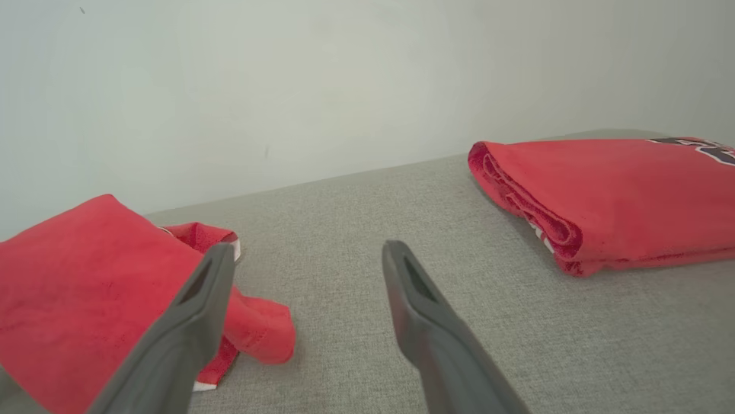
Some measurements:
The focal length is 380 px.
Q: please estimate depth for pixel (597, 232)
Answer in a sentence.
A: Pixel (597, 232) sits about 22 centimetres away.
Q: Pixel (257, 36) or pixel (512, 323): which one is nearer the camera? Answer in a sentence.
A: The nearer one is pixel (512, 323).
Q: Is it the case that pixel (107, 242) is closer to the camera than pixel (519, 74)? Yes or no?
A: yes
